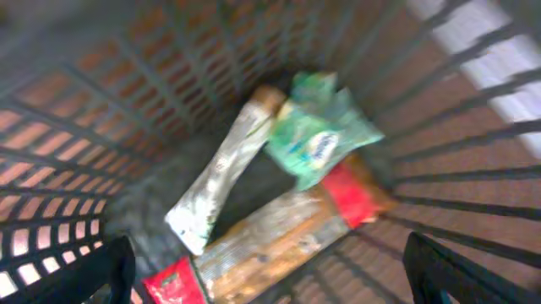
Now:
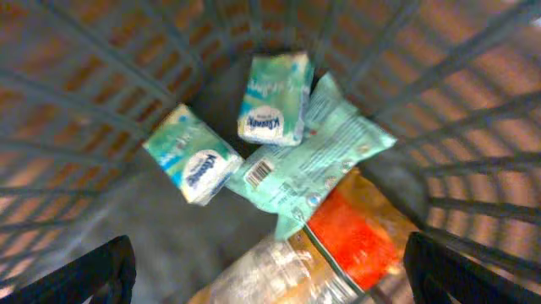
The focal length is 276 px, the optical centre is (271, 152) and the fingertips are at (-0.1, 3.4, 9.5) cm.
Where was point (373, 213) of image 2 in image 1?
[363, 180]
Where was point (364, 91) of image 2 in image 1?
[369, 101]
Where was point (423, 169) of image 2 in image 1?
[397, 157]
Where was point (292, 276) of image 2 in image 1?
[308, 212]
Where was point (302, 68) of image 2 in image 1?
[331, 82]
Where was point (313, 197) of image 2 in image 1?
[325, 165]
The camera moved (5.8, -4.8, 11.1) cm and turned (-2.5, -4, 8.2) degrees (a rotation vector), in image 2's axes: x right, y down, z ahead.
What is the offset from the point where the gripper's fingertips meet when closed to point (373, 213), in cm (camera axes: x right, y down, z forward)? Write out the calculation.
Match in image 1: (363, 180)
Lens distortion: small
Corrected for the turn = (363, 180) rotated by (2.5, 4, -8.2) degrees = (387, 153)
Parallax in y = 153 − 213 = -60 px
Pixels from centre = 153 − 152 = 1 px
Depth = (focal length × move down − pixels from centre × move ahead) ÷ parallax = (276 × (-4.8) − 1 × 11.1) ÷ (-60) = (-1324.8 − 11.1) ÷ (-60) = -1335.9 ÷ (-60) = 22.3 cm
Right of the camera = (x − centre x) × depth ÷ focal length = (373 − 271) × 22.3 ÷ 276 = 8.2 cm
Down from the camera = (y − centre y) × depth ÷ focal length = (213 − 152) × 22.3 ÷ 276 = 4.9 cm
Offset = (right, down, depth) − fingertips = (8.2, 4.9, 22.3) − (-0.1, 3.4, 9.5) = (8.3, 1.5, 12.8) cm
Would closing now pinch that exact spot? no
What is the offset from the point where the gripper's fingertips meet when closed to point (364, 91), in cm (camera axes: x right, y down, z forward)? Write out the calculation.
Match in image 1: (369, 101)
Lens distortion: small
Corrected for the turn = (369, 101) rotated by (2.5, 4, -8.2) degrees = (383, 71)
Parallax in y = 71 − 91 = -20 px
Pixels from centre = 71 − 152 = -81 px
Depth = (focal length × move down − pixels from centre × move ahead) ÷ parallax = (276 × (-4.8) − (-81) × 11.1) ÷ (-20) = (-1324.8 − (-899.1)) ÷ (-20) = -425.7 ÷ (-20) = 21.3 cm
Right of the camera = (x − centre x) × depth ÷ focal length = (364 − 271) × 21.3 ÷ 276 = 7.2 cm
Down from the camera = (y − centre y) × depth ÷ focal length = (91 − 152) × 21.3 ÷ 276 = -4.7 cm
Offset = (right, down, depth) − fingertips = (7.2, -4.7, 21.3) − (-0.1, 3.4, 9.5) = (7.3, -8.1, 11.8) cm
Would closing now pinch that exact spot? no
